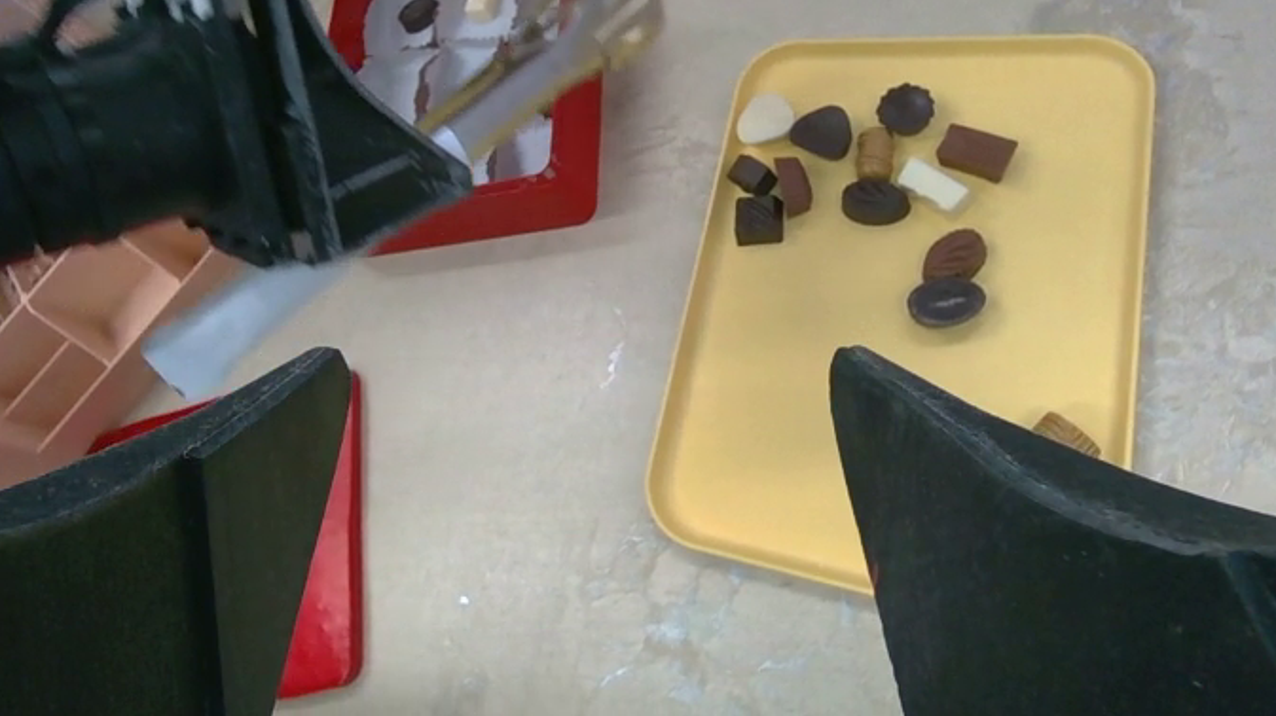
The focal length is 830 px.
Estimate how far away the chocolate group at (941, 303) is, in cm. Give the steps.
Real size ≈ 3.5 cm
Edge pixels: (909, 303), (984, 303)
Apparent size = 984 − 909 = 75 px
Depth = focal length × real size ÷ apparent size = 830 × 3.5 ÷ 75 = 38.7 cm
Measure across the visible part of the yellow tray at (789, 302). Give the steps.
Real size ≈ 22.2 cm
Edge pixels: (692, 295), (1138, 324)
Apparent size = √((1138 − 692)² + (324 − 295)²) = 447 px
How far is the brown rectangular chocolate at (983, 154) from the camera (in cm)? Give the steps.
Real size ≈ 3.5 cm
Edge pixels: (942, 142), (1009, 162)
Apparent size = √((1009 − 942)² + (162 − 142)²) = 70 px
Depth = focal length × real size ÷ apparent size = 830 × 3.5 ÷ 70 = 41.5 cm
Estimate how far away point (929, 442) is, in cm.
10.6
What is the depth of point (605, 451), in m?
0.471
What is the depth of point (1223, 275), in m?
0.381
